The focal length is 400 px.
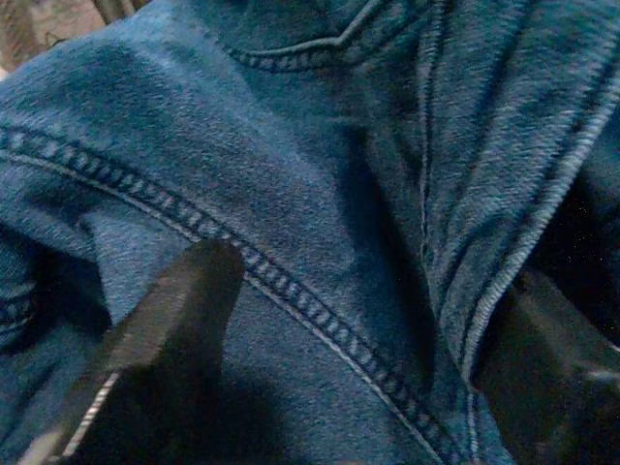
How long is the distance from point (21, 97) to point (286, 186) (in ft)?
0.223

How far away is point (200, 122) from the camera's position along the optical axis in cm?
10.6

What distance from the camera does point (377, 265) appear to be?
12.0 centimetres

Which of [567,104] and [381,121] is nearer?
[567,104]

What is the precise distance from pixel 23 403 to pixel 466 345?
119 mm

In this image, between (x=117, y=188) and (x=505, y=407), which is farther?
(x=117, y=188)

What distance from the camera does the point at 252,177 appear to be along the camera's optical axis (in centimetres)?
11.0

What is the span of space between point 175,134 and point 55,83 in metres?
0.030

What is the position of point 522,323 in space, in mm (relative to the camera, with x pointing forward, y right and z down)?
(69, 37, 16)

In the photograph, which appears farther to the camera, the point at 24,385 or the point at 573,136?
the point at 24,385

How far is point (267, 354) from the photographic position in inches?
4.38

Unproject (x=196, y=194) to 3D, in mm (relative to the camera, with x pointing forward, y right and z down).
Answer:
(107, -32, -11)

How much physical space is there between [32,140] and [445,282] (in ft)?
0.326

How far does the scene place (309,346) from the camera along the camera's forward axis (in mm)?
112

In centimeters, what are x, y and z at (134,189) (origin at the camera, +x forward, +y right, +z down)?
(10.1, -4.7, -1.1)

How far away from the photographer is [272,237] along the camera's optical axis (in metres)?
0.113

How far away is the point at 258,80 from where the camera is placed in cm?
12.7

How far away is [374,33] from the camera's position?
0.345 ft

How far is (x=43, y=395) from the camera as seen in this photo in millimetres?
113

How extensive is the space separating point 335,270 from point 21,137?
0.086m

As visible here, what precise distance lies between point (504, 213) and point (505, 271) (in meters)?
0.011
